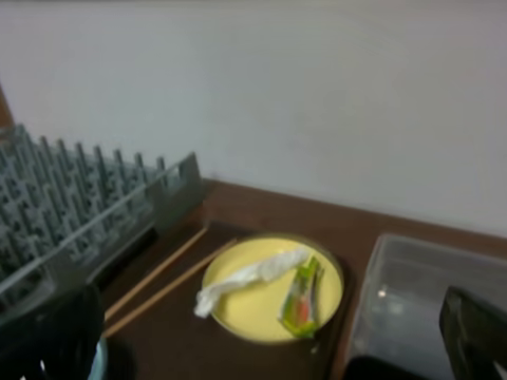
[request] How far sideways must you move the gripper to be aligned with the chopstick at pixel <135, 312> in millimeters?
[reply] 171 millimeters left.
[request] Along the approach direction, how far must the gripper still advance to reach the chopstick at pixel <135, 312> in millimeters?
[reply] Roughly 261 millimeters.
[request] Is the yellow plate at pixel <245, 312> on the gripper's right or left side?
[reply] Left.
[request] How far is it, along the gripper's heading, from the fingertips to the yellow plate in millimeters?
[reply] Roughly 261 millimeters.
